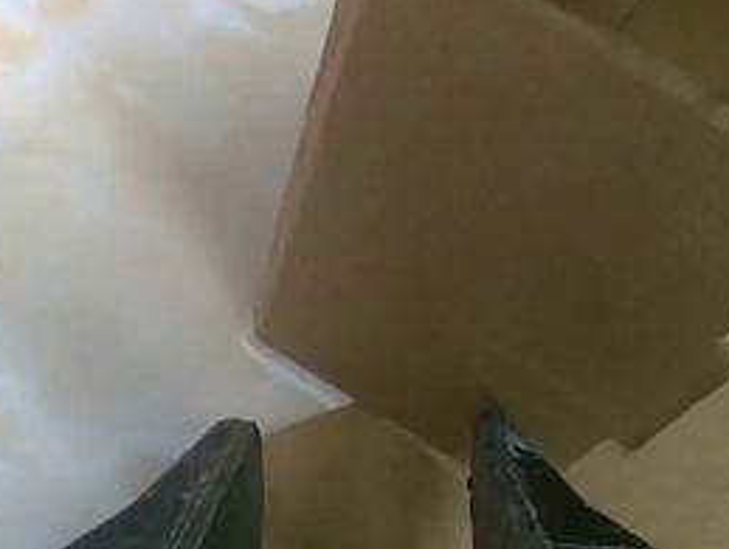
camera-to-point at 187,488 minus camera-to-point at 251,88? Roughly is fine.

-8 centimetres

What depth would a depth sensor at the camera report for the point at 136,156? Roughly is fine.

18 centimetres

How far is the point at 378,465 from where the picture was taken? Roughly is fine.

17 centimetres

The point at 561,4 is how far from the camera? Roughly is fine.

13 centimetres

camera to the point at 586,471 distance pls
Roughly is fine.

17 centimetres

